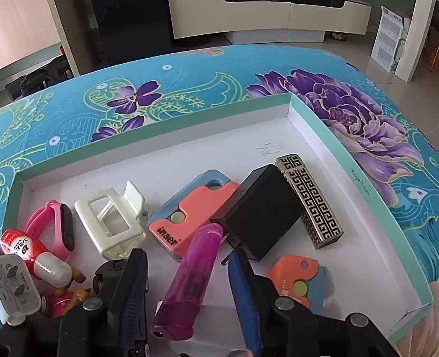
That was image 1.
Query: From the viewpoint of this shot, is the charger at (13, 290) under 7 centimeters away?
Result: No.
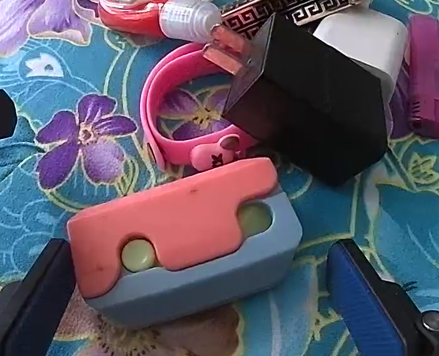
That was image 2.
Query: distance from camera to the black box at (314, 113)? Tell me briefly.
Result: Looks like 11 centimeters.
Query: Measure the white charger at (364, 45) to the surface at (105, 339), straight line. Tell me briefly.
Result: Around 15 centimeters.
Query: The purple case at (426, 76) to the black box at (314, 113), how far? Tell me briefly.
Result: Approximately 9 centimeters.
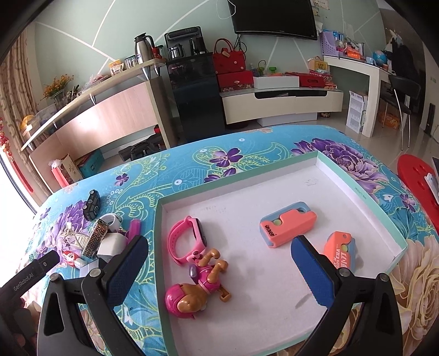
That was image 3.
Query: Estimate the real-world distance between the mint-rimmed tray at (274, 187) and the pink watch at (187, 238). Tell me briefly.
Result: 16 centimeters
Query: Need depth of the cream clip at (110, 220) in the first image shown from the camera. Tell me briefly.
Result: It's about 16 centimeters away.
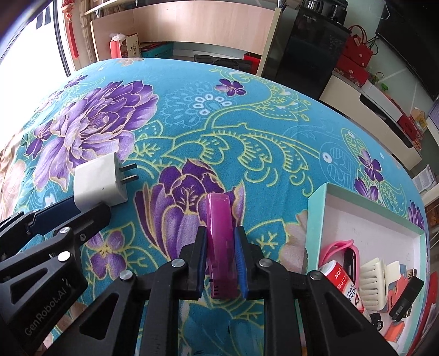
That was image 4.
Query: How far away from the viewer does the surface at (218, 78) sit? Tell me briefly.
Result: Maybe 22 centimeters.
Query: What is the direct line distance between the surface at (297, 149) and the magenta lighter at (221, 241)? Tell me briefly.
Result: Approximately 13 centimeters.
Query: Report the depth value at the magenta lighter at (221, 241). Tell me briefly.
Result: The camera is 11 centimeters from the magenta lighter at (221, 241).
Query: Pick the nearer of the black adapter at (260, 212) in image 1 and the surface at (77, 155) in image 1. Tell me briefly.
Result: The black adapter at (260, 212) in image 1.
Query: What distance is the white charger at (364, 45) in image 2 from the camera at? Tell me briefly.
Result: About 15 centimeters.
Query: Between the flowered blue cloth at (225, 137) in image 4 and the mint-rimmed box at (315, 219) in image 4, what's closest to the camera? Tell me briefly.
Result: I'd say the mint-rimmed box.
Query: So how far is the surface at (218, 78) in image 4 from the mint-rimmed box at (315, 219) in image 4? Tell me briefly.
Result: I'd say 23 centimeters.
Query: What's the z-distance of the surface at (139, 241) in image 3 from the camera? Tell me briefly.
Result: I'd estimate 9 centimeters.
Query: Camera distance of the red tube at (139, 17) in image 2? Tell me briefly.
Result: It's roughly 17 centimeters from the lens.
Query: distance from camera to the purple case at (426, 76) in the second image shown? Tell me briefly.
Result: Maybe 16 centimeters.
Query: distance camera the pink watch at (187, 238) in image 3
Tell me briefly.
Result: Maybe 22 centimeters.
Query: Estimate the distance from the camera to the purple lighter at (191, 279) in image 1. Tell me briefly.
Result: Roughly 11 centimeters.
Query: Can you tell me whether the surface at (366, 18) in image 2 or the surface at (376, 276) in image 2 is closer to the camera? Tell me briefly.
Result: The surface at (376, 276) in image 2 is in front.
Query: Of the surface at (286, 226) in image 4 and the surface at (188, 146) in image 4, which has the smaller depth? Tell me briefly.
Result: The surface at (286, 226) in image 4, it seems.
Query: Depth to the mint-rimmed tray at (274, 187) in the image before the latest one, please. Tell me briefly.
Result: Roughly 26 centimeters from the viewpoint.
